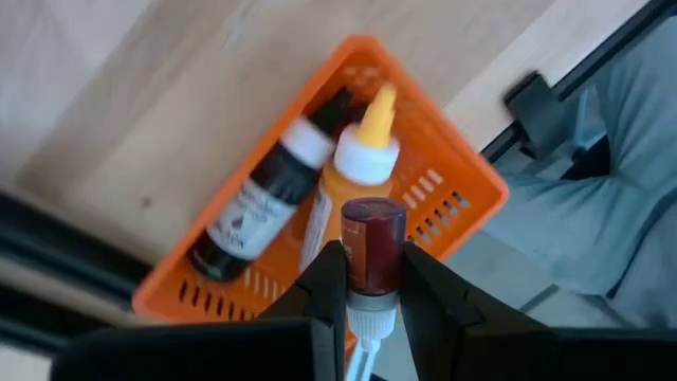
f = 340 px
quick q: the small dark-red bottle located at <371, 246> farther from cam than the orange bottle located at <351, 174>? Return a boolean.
false
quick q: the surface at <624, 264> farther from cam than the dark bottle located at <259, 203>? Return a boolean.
true
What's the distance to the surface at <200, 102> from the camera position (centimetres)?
about 17.4 centimetres
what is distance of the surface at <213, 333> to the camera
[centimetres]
about 3.6 centimetres
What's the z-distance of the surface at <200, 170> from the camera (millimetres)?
about 193 millimetres
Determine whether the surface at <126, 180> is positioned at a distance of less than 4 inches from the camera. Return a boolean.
false
